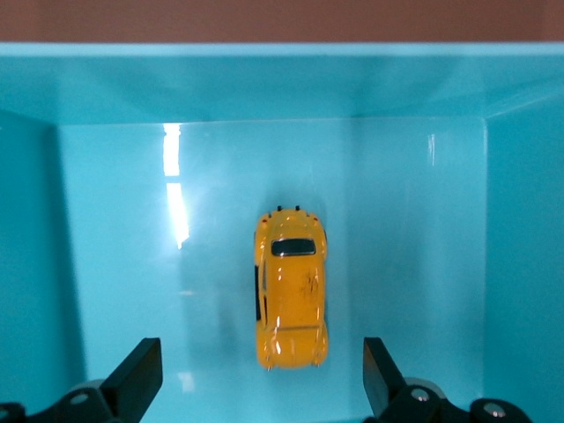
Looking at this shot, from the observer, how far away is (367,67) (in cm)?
14.4

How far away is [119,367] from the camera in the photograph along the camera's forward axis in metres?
0.123

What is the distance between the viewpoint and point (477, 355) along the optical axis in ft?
0.847

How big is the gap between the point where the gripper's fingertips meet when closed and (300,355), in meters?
0.044

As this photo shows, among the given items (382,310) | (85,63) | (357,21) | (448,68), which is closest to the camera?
(85,63)

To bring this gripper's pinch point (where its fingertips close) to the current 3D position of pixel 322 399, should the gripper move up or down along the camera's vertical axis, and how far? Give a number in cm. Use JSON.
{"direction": "down", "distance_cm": 7.3}

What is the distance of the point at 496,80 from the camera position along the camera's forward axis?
0.557 feet

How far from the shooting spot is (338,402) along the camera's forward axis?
0.251m

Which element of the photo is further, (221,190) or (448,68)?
(221,190)

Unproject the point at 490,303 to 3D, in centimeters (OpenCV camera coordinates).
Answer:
(15.2, 6.5, 25.0)

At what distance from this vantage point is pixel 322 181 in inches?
9.16

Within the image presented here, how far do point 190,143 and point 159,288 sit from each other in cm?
9.9

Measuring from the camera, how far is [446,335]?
0.254 meters

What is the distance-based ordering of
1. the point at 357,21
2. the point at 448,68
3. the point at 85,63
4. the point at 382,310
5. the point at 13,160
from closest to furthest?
the point at 85,63 < the point at 448,68 < the point at 13,160 < the point at 357,21 < the point at 382,310

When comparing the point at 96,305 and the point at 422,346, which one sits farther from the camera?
the point at 422,346

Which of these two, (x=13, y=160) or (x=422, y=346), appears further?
(x=422, y=346)

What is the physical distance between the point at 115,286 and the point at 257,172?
12.2 cm

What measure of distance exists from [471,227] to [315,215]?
12.0 centimetres

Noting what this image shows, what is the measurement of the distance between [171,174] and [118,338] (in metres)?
0.118

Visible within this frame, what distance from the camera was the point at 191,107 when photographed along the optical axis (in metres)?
0.189

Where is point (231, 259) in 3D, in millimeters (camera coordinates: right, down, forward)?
(-36, 30, 232)

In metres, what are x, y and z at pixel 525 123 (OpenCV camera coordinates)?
(0.150, -0.057, 0.211)

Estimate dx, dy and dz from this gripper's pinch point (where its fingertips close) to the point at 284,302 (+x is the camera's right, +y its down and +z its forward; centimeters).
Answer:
(1.0, -1.2, 3.1)

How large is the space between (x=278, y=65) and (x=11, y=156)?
160 mm

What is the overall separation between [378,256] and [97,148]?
0.660 feet

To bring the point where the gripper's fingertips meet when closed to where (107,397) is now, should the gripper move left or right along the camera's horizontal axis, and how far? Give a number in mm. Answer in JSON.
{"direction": "left", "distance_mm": 48}

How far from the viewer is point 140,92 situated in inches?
6.35
